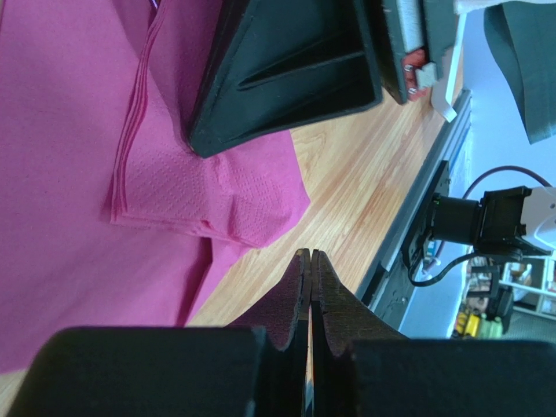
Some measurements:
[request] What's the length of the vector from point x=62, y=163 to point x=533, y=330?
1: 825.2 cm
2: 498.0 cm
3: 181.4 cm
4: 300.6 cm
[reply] 2
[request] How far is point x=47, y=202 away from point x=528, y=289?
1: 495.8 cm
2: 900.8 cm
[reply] 1
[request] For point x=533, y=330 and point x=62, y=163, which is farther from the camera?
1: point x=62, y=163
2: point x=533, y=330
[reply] 2
